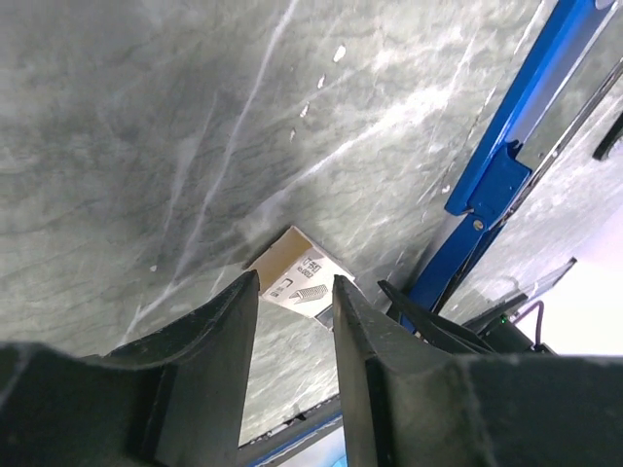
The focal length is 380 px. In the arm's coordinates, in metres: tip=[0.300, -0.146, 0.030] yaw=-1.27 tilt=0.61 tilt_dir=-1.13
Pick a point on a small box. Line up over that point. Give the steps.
Small box: at (295, 269)
Where the gripper would land: (282, 265)
Offset right in the picture ~ 0.003 m
Offset up in the picture ~ -0.003 m
Picture right, in the arm's axes = (cos(yaw), sin(yaw)) = (cos(-1.27), sin(-1.27)) = (0.296, -0.955)
Picture up, in the arm's axes = (-sin(yaw), cos(yaw)) = (0.955, 0.296)
Move = offset right * picture right + offset up * picture up = 0.003 * (0.296, -0.955) + (-0.003) * (0.955, 0.296) = (-0.002, -0.004) m
New position = tip + move = (0.300, -0.146) + (-0.002, -0.004) = (0.298, -0.150) m
Distance to move = sqrt((-0.002)**2 + (-0.004)**2) = 0.004 m
Lined up to begin with (within 0.02 m)? 0.004 < 0.02, so yes
